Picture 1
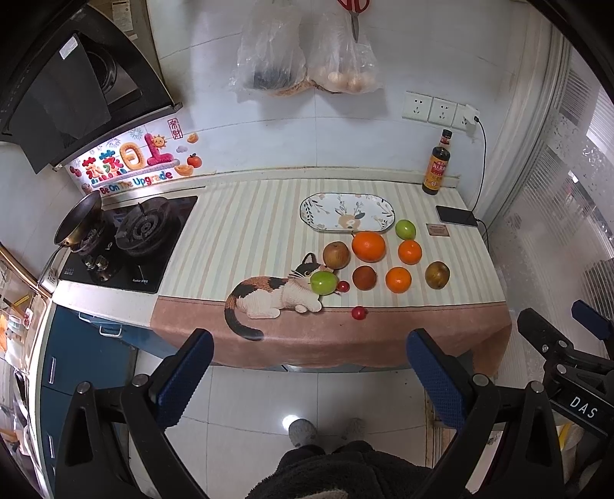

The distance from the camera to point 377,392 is 106.4 cm.
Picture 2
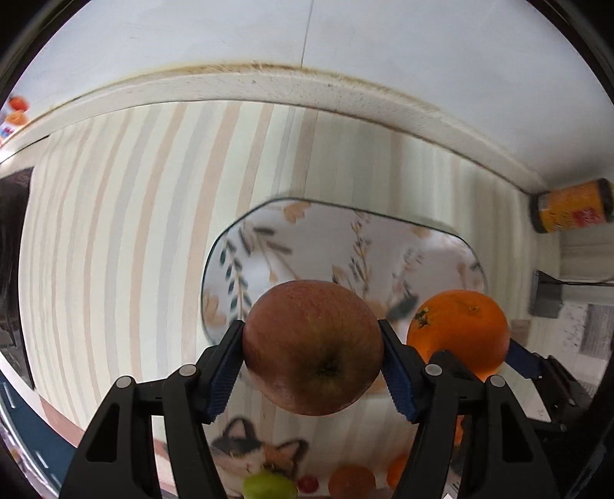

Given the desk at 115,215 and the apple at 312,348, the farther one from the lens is the desk.
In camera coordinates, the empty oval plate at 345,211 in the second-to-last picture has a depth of 69.1 cm.
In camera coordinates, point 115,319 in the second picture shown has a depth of 17.8 cm.
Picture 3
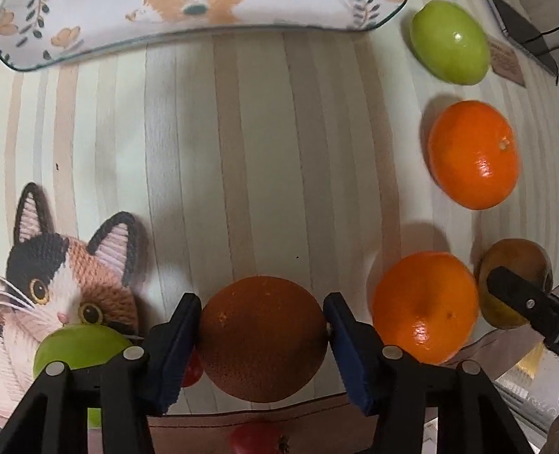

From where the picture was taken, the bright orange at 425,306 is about 11.0 cm away.
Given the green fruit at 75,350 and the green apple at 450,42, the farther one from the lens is the green apple.
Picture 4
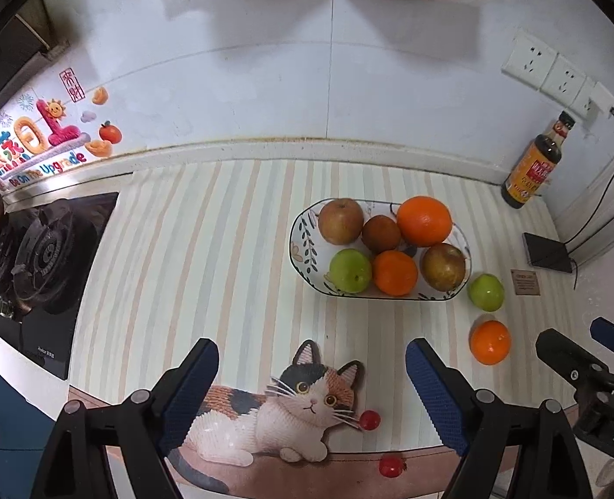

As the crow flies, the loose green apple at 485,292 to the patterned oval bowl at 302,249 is 27.7 cm.
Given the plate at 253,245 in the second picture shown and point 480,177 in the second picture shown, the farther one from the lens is point 480,177 in the second picture shown.
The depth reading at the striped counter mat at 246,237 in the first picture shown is 65.8 cm.
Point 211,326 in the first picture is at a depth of 50.9 cm.
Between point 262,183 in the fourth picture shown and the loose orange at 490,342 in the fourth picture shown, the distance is 44.4 cm.
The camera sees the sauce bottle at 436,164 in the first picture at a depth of 64.2 cm.
